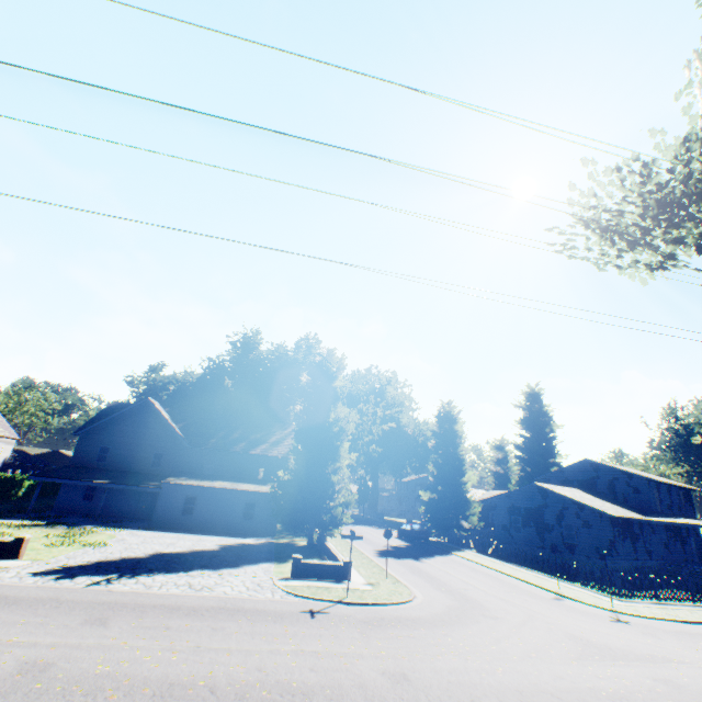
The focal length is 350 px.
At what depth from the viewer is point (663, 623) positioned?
51.0 feet

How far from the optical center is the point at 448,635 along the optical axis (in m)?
11.6

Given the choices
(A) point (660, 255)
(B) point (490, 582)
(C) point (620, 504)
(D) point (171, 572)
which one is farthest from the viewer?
(C) point (620, 504)

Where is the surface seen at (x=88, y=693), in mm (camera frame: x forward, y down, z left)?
(6773, 6615, 5069)

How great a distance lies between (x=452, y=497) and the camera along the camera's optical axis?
1531 inches

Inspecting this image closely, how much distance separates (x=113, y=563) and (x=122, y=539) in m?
7.09

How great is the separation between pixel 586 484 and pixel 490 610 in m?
31.7

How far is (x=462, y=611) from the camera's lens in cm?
1431

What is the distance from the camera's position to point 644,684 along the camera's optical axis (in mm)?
9508

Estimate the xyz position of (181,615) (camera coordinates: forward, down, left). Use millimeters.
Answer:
(10930, 8248, 5277)

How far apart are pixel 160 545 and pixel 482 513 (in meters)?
46.6

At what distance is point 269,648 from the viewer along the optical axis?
9359mm

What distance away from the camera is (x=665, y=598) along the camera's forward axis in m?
19.9

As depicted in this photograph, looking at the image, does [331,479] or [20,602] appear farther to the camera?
[331,479]

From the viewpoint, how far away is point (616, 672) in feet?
33.1

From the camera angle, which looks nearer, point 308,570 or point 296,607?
point 296,607

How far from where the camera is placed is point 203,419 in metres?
40.8

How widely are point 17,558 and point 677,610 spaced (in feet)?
103

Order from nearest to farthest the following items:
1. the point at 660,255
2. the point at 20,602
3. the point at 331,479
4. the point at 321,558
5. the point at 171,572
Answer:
the point at 660,255 < the point at 20,602 < the point at 171,572 < the point at 321,558 < the point at 331,479

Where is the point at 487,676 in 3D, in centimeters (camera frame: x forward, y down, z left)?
(909, 843, -354)

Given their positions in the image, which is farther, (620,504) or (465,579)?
(620,504)

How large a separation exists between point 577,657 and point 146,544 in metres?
22.1

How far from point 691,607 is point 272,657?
77.3 feet
